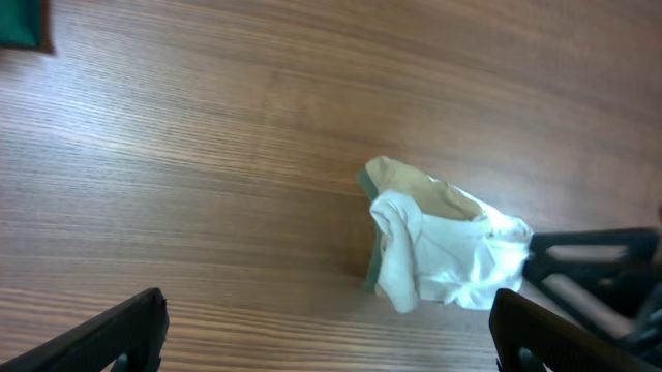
Query: Which is more close to camera, point (584, 343) or point (289, 72)?
Result: Point (584, 343)
Query: what is distance of point (244, 345) to the camera
Result: Around 0.308 meters
Query: is the camera less than 0.2 meters away from point (42, 191)
Reply YES or NO.
Result: NO
Query: How far off is point (232, 72) from whoever took this picture?
Result: Around 0.302 meters
Query: Point (233, 299) farther than point (606, 311) by?
Result: Around 0.121 meters
Query: how far between point (606, 311) and point (289, 72)
Result: Around 0.291 meters
Query: What's the distance between point (42, 191) and point (232, 72)?
Result: Around 0.183 meters
